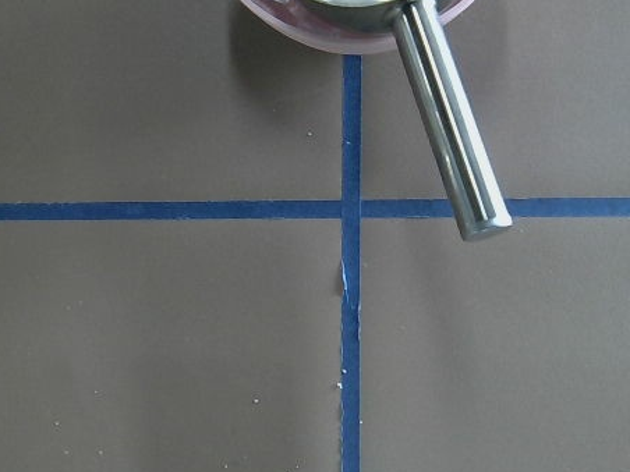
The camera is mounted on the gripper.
distance from camera to the spot at pixel (x=441, y=327):
0.342 meters
viewer distance to the spot at pixel (x=298, y=461):
0.344 meters
far object the spot at pixel (x=434, y=61) vs the spot at pixel (x=533, y=199):
the spot at pixel (x=533, y=199)
the spot at pixel (x=534, y=169) range from camera:
0.342 meters
lens-to-spot at pixel (x=133, y=208) distance:
0.360 meters
the spot at pixel (x=244, y=22) depth:
0.360 meters
